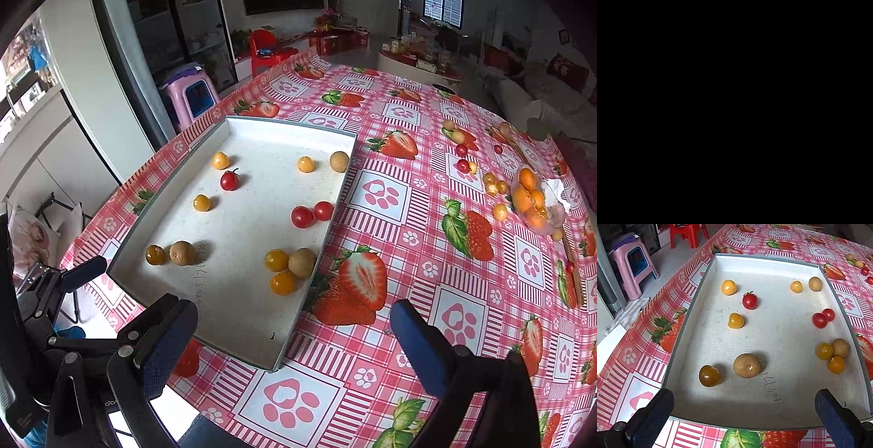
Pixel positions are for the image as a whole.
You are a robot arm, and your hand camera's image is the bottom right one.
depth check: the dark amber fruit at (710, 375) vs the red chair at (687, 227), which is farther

The red chair is the farther one.

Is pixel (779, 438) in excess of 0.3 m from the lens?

No.

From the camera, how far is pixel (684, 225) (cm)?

I'd estimate 162.3 cm.

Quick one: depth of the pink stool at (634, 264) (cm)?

117.0 cm from the camera.

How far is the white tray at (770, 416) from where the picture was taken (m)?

It's about 0.153 m away.

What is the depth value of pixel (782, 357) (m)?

I'd say 0.196 m.

